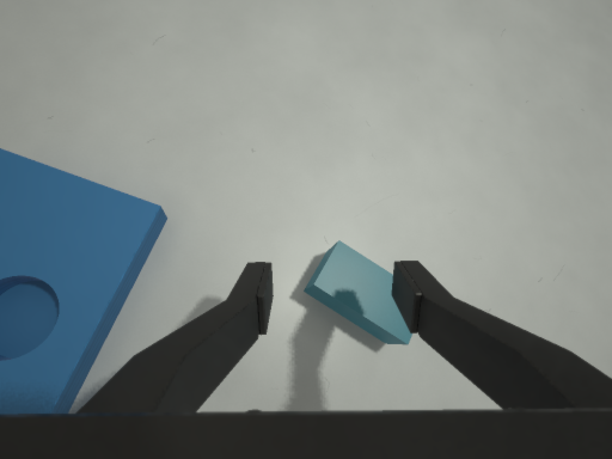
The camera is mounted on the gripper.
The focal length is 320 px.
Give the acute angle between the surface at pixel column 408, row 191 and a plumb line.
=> 90 deg.
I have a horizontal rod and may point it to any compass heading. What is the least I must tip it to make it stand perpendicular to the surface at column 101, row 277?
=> 90 deg.
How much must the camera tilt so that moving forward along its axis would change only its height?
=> 22 deg.
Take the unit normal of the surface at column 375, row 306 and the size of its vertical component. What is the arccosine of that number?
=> 0 deg.
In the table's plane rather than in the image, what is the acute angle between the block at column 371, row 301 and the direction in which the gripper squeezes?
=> 31 deg.
